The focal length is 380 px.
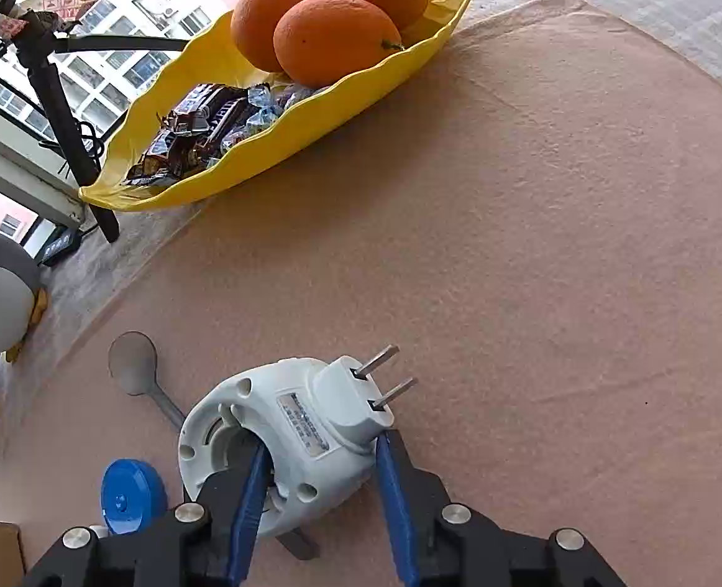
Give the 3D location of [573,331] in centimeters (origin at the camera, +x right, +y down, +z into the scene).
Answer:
(8.2, 1.2, 13.0)

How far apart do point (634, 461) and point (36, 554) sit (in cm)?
41.5

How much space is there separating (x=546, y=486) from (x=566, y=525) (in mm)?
18

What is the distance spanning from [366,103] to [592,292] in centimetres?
13.6

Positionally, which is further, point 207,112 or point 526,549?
point 207,112

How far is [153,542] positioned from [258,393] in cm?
5.5

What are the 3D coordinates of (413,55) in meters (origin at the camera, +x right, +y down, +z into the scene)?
(0.029, -0.120, 0.165)

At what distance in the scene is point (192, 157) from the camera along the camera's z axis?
227 mm

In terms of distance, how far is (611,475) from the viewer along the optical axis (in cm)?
10.5

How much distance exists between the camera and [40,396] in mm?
242

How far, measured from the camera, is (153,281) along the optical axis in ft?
0.74

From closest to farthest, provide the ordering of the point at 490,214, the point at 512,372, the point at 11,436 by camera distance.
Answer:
the point at 512,372
the point at 490,214
the point at 11,436

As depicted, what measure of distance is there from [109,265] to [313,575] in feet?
0.88

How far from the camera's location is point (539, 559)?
0.06 m

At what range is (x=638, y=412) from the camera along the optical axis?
0.11 meters

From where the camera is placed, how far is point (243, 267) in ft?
0.65

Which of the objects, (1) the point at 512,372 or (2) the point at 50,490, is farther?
(2) the point at 50,490

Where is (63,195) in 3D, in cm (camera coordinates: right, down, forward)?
(-30.1, -11.4, 30.0)

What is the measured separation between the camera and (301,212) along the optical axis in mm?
199

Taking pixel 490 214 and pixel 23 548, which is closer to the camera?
pixel 490 214

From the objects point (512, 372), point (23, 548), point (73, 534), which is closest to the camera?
point (73, 534)

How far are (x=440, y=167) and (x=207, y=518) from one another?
0.569 feet

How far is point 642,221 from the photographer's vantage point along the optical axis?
134 millimetres
